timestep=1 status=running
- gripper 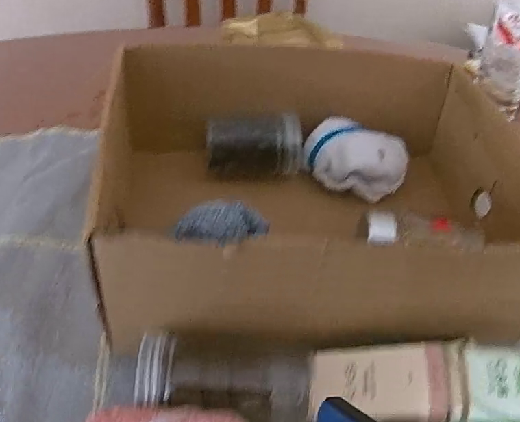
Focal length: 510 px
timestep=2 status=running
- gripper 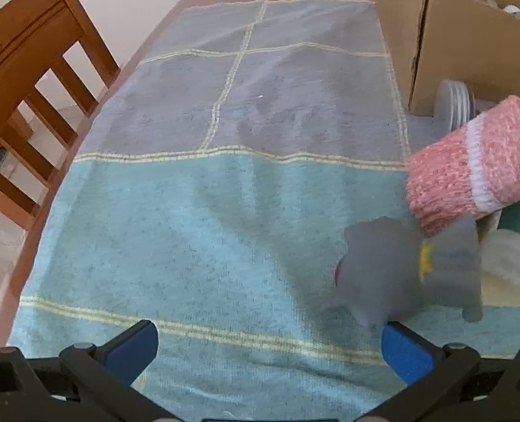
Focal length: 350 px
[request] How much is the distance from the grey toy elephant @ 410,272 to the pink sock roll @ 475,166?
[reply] 6.2 cm.
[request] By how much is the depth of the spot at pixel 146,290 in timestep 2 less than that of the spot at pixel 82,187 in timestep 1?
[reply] 20.1 cm.
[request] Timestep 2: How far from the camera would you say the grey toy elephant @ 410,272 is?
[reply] 14.0 cm.
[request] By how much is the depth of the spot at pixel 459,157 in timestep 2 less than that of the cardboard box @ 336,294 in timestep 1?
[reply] 10.2 cm.
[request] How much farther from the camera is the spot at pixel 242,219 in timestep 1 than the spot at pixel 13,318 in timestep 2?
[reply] 11.1 cm.
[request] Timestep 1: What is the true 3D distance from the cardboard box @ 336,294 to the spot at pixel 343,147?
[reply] 17.7 cm.
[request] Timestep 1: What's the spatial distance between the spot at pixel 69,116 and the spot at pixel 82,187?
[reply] 13.0 cm.
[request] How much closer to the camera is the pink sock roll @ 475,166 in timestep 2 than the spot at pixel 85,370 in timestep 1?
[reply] 13.5 cm.
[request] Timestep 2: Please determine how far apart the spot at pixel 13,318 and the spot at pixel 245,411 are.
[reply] 17.7 cm.
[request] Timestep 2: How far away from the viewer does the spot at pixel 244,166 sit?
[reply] 23.3 cm.
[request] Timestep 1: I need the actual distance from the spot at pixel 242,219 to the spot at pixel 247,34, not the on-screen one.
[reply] 32.0 cm.
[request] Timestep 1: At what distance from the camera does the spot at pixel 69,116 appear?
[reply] 48.6 cm.
